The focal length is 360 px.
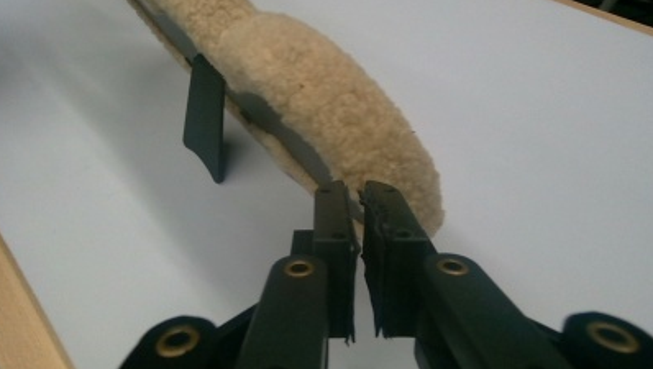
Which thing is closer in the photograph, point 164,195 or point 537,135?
point 164,195

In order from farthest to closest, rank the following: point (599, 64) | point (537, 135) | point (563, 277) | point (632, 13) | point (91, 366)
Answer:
1. point (632, 13)
2. point (599, 64)
3. point (537, 135)
4. point (563, 277)
5. point (91, 366)

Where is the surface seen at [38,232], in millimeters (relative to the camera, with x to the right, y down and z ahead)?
(-178, 29, 217)

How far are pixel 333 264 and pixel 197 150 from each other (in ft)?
0.656

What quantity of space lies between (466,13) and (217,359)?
15.96 inches

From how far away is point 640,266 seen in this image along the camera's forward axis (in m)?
0.210

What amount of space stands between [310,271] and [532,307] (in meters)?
0.178

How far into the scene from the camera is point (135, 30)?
0.344m

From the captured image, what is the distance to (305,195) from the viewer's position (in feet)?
0.772

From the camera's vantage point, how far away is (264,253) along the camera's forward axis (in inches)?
8.30

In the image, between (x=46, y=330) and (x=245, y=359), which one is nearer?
(x=245, y=359)

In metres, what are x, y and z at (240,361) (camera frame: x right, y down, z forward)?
(-0.012, 0.025, 0.050)

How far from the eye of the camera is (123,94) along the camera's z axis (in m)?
0.291

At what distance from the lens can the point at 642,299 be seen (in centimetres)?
19.9

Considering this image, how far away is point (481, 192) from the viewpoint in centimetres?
23.8

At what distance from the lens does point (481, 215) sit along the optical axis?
0.228m

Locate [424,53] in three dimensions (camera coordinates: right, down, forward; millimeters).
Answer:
(89, -120, 327)

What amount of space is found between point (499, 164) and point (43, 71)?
38.2 cm

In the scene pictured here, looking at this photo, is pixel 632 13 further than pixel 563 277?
Yes

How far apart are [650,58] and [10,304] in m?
0.518

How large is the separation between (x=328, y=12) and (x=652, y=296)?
342 millimetres

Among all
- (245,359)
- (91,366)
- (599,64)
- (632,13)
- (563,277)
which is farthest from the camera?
(632,13)

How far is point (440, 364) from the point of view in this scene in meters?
0.063
